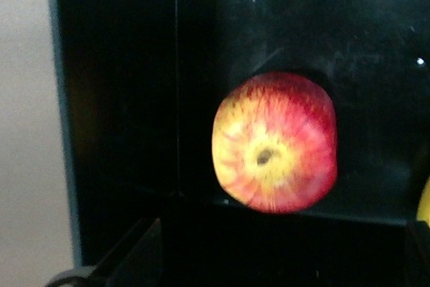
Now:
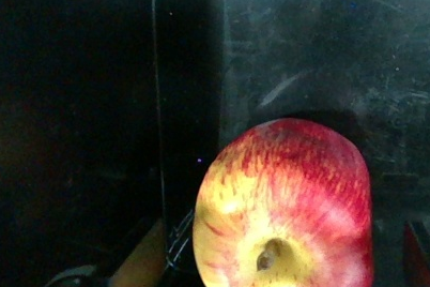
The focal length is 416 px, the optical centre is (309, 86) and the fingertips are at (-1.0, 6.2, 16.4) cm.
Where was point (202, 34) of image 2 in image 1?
[212, 11]
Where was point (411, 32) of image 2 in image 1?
[364, 10]
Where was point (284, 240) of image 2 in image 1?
[275, 146]
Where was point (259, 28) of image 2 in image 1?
[255, 7]
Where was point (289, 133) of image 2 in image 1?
[278, 78]
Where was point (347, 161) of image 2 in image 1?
[318, 96]
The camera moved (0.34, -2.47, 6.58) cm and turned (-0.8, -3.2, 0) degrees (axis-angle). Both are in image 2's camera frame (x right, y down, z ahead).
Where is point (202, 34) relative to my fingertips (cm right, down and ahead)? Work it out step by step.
In image 1: (212, 11)
Lens distortion: small
With the camera's turn undone = (212, 11) rotated by (0.8, 3.2, 0) degrees = (236, 6)
Disparity in x = 236 - 202 = 34 px
Pixels from centre = 236 - 309 = -73 px
Depth = (focal length * move right - pixels from centre * move ahead) / disparity = (416 * 0.34 - (-73) * 6.58) / 34 = (141.44 - (-480.34)) / 34 = 621.78 / 34 = 18.3 cm
Right of the camera = (x - centre x) * depth / focal length = (202 - 309) * 18.3 / 416 = -4.7 cm
Down from the camera = (y - centre y) * depth / focal length = (34 - 86) * 18.3 / 416 = -2.3 cm
Offset = (right, down, depth) - fingertips = (-4.7, -2.3, 18.3) - (-1.0, 6.2, 16.4) = (-3.7, -8.5, 1.9) cm
Would closing now pinch that exact spot? no
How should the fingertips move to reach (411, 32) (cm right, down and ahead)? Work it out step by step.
In image 1: (364, 10)
Lens distortion: small
With the camera's turn undone = (364, 10) rotated by (0.8, 3.2, 0) degrees = (388, 3)
Disparity in y = 3 - 32 = -29 px
Pixels from centre = 3 - 86 = -83 px
Depth = (focal length * move down - pixels from centre * move ahead) / disparity = (416 * (-2.47) - (-83) * 6.58) / (-29) = (-1027.52 - (-546.14)) / (-29) = -481.38 / (-29) = 16.6 cm
Right of the camera = (x - centre x) * depth / focal length = (411 - 309) * 16.6 / 416 = 4.1 cm
Down from the camera = (y - centre y) * depth / focal length = (32 - 86) * 16.6 / 416 = -2.2 cm
Offset = (right, down, depth) - fingertips = (4.1, -2.2, 16.6) - (-1.0, 6.2, 16.4) = (5.1, -8.4, 0.2) cm
Would closing now pinch that exact spot? no
